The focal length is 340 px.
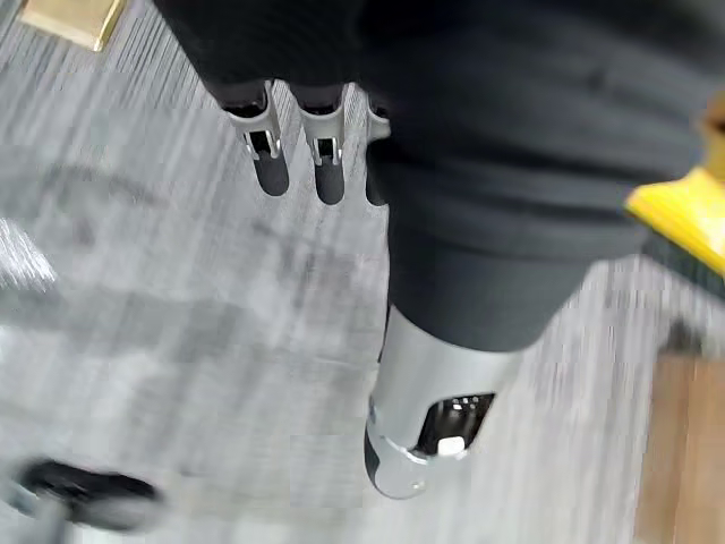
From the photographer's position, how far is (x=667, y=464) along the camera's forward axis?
909mm

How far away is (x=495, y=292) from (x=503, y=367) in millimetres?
30

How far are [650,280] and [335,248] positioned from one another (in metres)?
1.018

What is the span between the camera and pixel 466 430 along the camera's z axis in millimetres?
112

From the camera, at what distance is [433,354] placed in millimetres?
90

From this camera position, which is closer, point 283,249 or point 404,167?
point 404,167

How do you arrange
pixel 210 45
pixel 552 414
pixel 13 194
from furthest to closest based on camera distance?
pixel 552 414 → pixel 13 194 → pixel 210 45

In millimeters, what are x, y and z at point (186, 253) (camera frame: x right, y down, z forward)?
(-299, -46, 550)

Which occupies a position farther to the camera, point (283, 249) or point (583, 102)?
point (283, 249)

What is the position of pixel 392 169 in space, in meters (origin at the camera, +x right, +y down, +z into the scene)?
(0.004, -0.023, 0.071)

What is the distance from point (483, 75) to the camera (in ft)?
0.174

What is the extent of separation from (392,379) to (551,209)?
64mm

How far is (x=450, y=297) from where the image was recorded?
0.261ft

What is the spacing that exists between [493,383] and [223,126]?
64.2 cm

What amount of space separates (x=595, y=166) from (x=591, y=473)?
3.441 feet

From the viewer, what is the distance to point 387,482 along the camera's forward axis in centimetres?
13.2

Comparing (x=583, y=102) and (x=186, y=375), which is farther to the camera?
(x=186, y=375)

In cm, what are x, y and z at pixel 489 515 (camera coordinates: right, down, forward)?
(24.2, 48.0, 70.9)

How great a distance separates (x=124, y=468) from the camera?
496 mm

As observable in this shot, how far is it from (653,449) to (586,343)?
0.392m

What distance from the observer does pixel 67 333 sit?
0.487 m

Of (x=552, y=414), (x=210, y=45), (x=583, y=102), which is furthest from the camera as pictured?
(x=552, y=414)

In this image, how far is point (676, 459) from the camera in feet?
2.941
